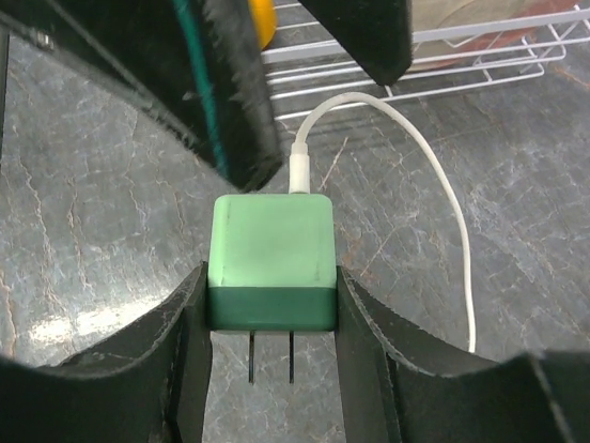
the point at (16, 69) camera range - 42.8 cm.
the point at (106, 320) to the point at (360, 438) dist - 28.9 cm.
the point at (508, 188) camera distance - 40.9 cm.
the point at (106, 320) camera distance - 33.1 cm.
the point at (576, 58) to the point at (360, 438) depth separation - 38.9 cm.
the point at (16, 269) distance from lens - 34.2 cm.
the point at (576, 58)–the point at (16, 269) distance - 62.0 cm.
